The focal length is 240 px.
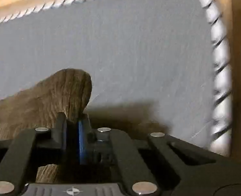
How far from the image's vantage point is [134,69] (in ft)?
0.900

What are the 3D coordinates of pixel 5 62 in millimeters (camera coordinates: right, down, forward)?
(-225, -66, 435)

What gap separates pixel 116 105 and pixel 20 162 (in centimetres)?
19.0

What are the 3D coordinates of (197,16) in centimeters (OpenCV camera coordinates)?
(9.7, -9.6, 27.6)

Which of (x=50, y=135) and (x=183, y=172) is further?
(x=50, y=135)

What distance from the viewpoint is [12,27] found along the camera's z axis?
51.3 cm

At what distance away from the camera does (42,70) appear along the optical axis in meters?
0.358

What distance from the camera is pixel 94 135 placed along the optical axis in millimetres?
102

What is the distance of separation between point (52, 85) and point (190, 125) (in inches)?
4.84

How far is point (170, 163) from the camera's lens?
75mm

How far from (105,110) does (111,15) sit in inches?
6.65

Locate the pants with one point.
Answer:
(50, 102)

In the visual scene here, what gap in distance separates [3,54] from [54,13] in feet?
0.454

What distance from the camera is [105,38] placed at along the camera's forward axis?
331 mm

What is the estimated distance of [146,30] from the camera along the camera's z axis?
303 mm

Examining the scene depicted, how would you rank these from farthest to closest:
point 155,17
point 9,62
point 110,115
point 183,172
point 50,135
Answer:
point 9,62 > point 155,17 > point 110,115 > point 50,135 > point 183,172

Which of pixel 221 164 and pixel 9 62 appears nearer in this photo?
pixel 221 164

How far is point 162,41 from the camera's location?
10.98 inches
